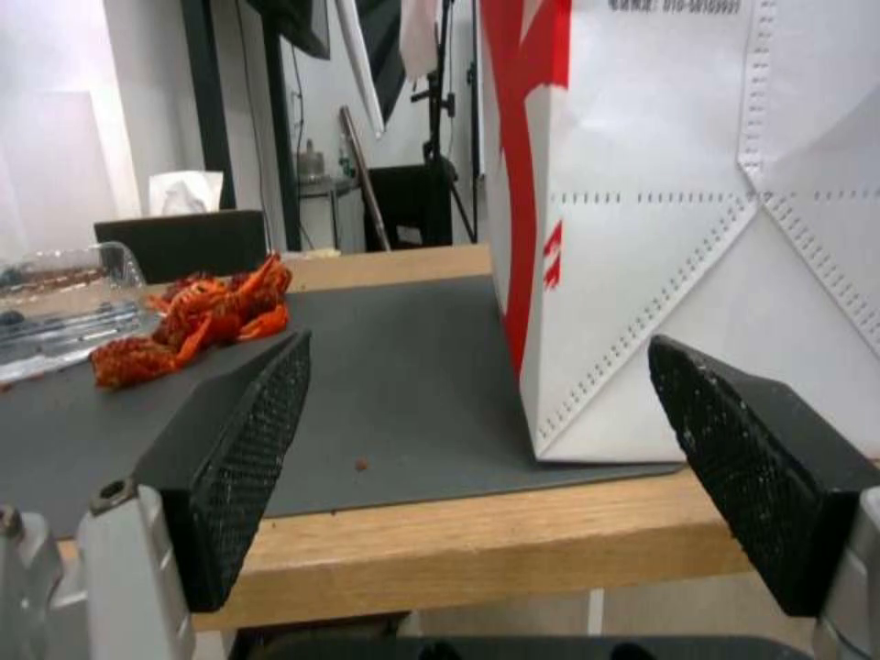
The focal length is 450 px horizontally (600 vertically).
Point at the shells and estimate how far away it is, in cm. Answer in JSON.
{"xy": [202, 317], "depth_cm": 41.5}
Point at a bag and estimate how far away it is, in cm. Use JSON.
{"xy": [688, 229], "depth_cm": 17.8}
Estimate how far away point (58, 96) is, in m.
0.719
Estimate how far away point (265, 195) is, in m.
1.297
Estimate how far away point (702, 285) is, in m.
0.183
